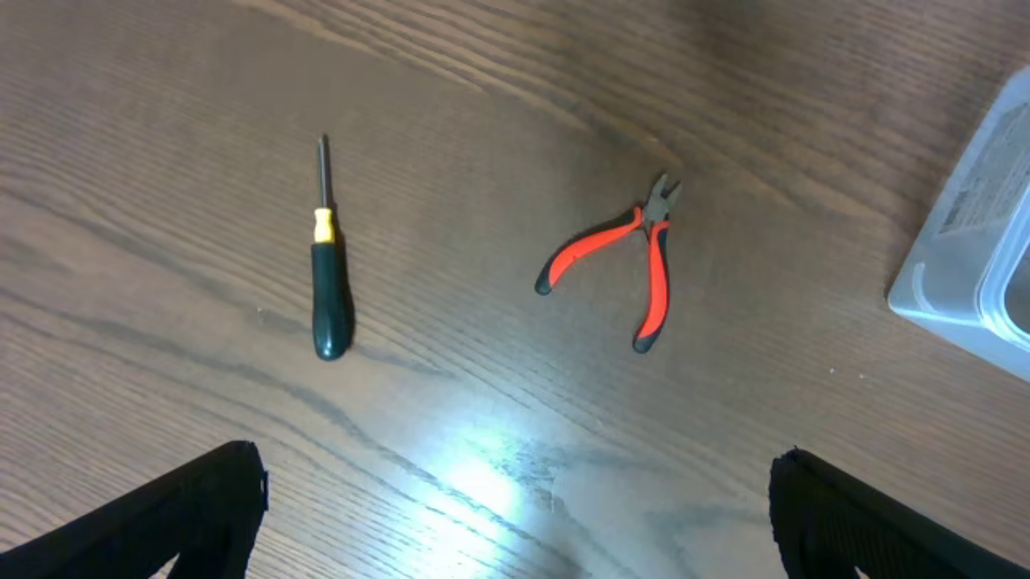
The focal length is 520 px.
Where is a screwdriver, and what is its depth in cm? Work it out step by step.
Pixel: (330, 324)
Edges: (327, 137), (332, 359)
Size in pixels = √((332 − 327)² + (359 − 137)²) = 222 px
Physical size ≈ 15.1 cm
Distance from the camera = focal length × physical size ÷ size in pixels = 520 × 15.1 ÷ 222 = 35.4 cm
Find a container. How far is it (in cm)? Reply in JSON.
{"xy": [959, 291], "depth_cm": 24.7}
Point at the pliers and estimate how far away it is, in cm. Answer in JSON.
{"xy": [646, 217], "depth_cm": 32.8}
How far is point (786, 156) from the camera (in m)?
0.33
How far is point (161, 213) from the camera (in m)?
0.37
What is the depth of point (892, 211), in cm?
31.7
